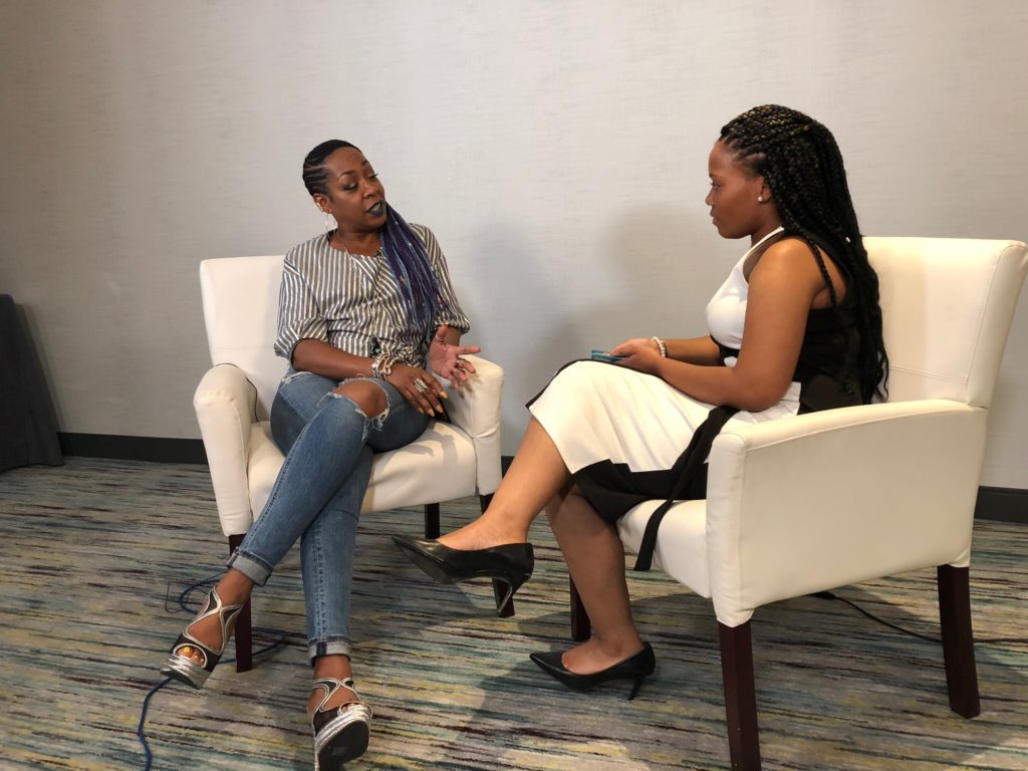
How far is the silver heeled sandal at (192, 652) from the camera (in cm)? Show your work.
Edge pixels: (216, 588), (162, 673)
Real size ≈ 19.8 cm
Apparent size = sqrt((216 - 162)^2 + (673 - 588)^2) = 101 px
Focal length ≈ 830 px
Depth = focal length * real size / apparent size = 830 * 19.8 / 101 = 162.7 cm
